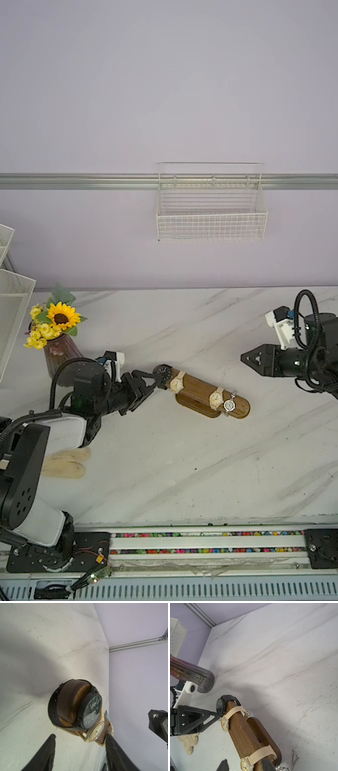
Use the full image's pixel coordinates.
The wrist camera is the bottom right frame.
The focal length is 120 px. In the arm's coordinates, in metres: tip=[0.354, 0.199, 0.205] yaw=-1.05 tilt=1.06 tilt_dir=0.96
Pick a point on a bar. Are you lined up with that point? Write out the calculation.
Bar: pixel (241, 734)
Spot straight below the gripper: (303, 762)
Gap right in the picture ≈ -0.087 m
Gap up in the picture ≈ 0.045 m
Picture right, in the arm's axes = (cos(yaw), sin(yaw)) = (cos(-1.05), sin(-1.05)) = (0.498, -0.867)
Picture up, in the arm's axes = (-sin(yaw), cos(yaw)) = (0.867, 0.498)
Move = gap right × picture right + gap up × picture up = -0.087 × (0.498, -0.867) + 0.045 × (0.867, 0.498) = (-0.004, 0.098) m
Goal = tip + move = (0.354, 0.199) + (-0.004, 0.098) = (0.350, 0.297) m
Length of the move = √((-0.004)² + 0.098²) = 0.098 m
Lined up (within 0.02 m)? 0.098 ≥ 0.02, so no
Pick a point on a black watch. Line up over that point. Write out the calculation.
Black watch: pixel (220, 706)
Spot straight below the gripper: (303, 762)
Gap right in the picture ≈ -0.149 m
Gap up in the picture ≈ 0.114 m
Picture right, in the arm's axes = (cos(yaw), sin(yaw)) = (cos(-1.05), sin(-1.05)) = (0.498, -0.867)
Picture up, in the arm's axes = (-sin(yaw), cos(yaw)) = (0.867, 0.498)
Move = gap right × picture right + gap up × picture up = -0.149 × (0.498, -0.867) + 0.114 × (0.867, 0.498) = (0.025, 0.186) m
Goal = tip + move = (0.354, 0.199) + (0.025, 0.186) = (0.379, 0.385) m
Length of the move = √(0.025² + 0.186²) = 0.188 m
Lined up before the move (within 0.02 m)? 0.188 ≥ 0.02, so no
